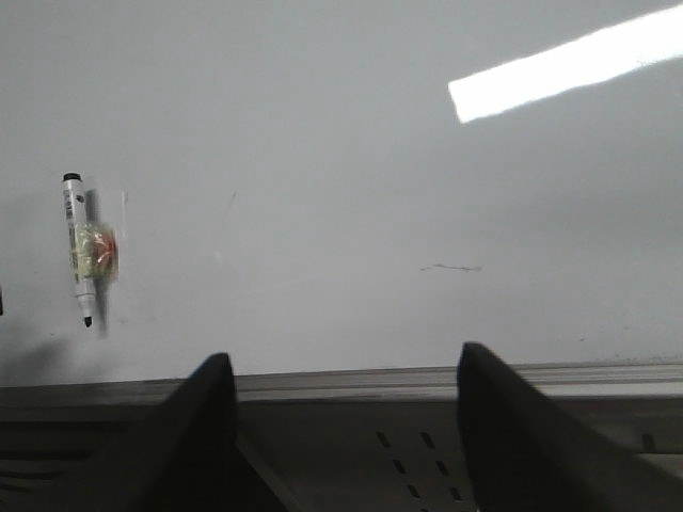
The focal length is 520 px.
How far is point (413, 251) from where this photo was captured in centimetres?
32.7

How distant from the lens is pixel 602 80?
0.293 meters

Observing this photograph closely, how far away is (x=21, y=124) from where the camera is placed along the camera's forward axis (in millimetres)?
517

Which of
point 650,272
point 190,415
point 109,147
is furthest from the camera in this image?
point 109,147

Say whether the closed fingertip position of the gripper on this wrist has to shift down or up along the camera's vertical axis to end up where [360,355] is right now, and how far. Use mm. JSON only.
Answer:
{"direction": "down", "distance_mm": 39}

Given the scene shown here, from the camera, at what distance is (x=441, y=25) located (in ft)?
1.110

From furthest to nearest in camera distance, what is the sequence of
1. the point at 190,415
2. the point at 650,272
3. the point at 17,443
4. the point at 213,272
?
the point at 17,443 → the point at 213,272 → the point at 650,272 → the point at 190,415

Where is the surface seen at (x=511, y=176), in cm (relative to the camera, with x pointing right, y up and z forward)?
(9.7, 4.0, 30.6)

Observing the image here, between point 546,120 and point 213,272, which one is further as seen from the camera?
point 213,272

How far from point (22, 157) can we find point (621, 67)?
51.4 cm

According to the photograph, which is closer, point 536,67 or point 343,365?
point 536,67

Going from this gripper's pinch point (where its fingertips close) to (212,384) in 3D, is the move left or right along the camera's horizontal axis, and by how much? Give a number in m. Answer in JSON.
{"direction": "left", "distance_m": 0.025}

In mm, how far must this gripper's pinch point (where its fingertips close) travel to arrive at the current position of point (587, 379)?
205

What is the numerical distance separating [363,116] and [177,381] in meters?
0.238

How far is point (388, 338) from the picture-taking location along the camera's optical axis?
326mm

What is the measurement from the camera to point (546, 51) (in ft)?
1.008

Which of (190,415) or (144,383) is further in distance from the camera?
(144,383)

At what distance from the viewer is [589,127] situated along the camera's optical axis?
0.292 m

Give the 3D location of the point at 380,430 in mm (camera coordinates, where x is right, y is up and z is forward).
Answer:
(29, -154, 436)

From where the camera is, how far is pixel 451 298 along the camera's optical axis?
31.2 cm

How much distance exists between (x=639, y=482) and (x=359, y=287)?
0.276 meters

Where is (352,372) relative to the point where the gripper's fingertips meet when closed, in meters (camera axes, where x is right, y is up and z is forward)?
(0.004, -0.050, 0.216)

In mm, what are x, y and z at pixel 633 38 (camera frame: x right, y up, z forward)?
(157, 113, 289)

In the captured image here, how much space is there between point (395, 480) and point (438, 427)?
10.4 centimetres

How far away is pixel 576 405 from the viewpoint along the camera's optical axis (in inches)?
10.95

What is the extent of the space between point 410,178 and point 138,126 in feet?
0.827

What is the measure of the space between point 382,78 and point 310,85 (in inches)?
2.21
